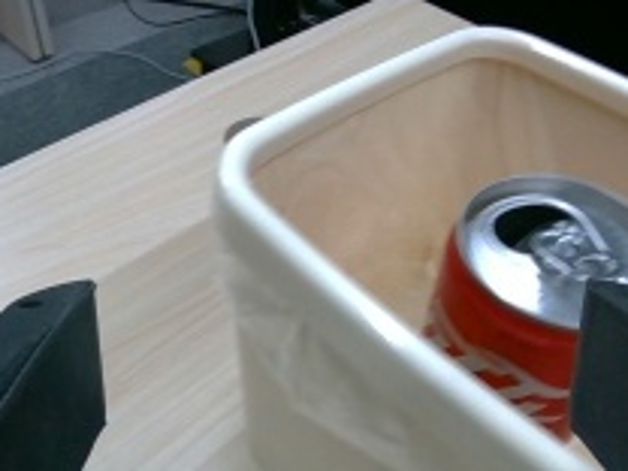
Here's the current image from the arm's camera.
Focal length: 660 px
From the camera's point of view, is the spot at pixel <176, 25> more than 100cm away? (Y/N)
Y
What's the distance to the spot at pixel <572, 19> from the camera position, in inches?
The spot at pixel <572, 19> sits about 43.1in away.
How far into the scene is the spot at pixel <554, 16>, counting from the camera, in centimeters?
Approximately 112.4cm.
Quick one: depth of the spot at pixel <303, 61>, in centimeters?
Its depth is about 52.0cm.
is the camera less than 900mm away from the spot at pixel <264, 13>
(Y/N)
N
